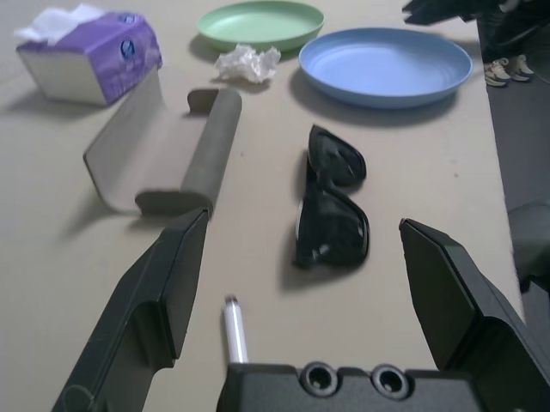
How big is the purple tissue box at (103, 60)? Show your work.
Physical span ≈ 15.0 cm
Endpoints: (37, 84), (157, 41)
Span in the image = √((157 − 37)² + (84 − 41)²) = 127 px
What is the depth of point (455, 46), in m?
0.41
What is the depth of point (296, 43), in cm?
46.3
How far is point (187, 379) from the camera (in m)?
0.18
